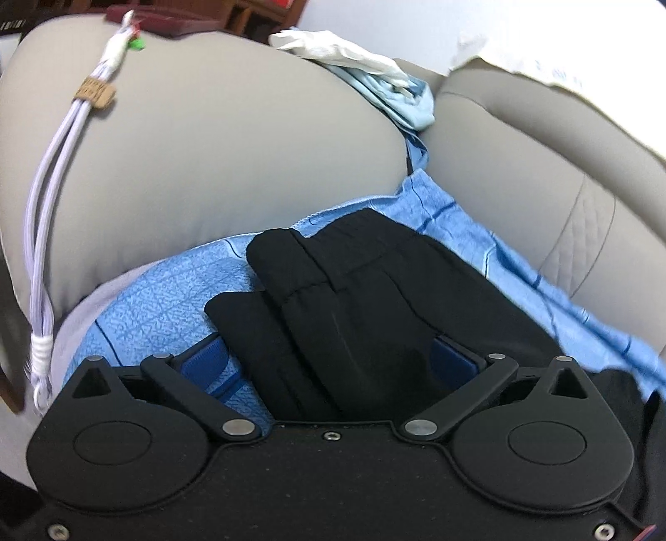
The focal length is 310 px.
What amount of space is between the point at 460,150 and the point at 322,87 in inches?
11.21

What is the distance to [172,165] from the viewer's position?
169 millimetres

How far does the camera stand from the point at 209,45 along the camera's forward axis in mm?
215

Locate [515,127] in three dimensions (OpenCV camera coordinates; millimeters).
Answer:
(347, -258, 479)

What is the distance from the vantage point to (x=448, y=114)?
1.713ft

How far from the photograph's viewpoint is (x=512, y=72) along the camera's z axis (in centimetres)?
45.3

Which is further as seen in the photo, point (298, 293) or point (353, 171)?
point (353, 171)

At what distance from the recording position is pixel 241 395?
0.128 m

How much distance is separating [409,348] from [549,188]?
461mm

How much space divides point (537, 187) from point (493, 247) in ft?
0.464

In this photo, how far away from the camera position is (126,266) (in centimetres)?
15.6

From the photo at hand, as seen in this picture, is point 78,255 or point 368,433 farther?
point 78,255

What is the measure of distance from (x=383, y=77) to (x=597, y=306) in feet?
1.794

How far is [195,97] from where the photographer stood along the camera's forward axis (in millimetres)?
182

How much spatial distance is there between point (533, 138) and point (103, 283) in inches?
25.63

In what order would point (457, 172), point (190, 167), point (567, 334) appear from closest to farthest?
point (190, 167), point (567, 334), point (457, 172)

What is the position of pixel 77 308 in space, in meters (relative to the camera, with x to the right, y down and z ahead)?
(-0.144, 0.026, 0.130)

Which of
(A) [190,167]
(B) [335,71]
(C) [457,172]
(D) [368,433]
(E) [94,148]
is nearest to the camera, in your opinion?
(D) [368,433]

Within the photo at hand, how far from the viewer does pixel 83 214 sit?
123mm

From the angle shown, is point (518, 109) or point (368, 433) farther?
point (518, 109)

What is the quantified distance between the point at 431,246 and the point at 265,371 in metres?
0.161

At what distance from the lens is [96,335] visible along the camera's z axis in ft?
0.385

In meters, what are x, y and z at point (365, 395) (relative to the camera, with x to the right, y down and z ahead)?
(0.014, 0.058, 0.127)
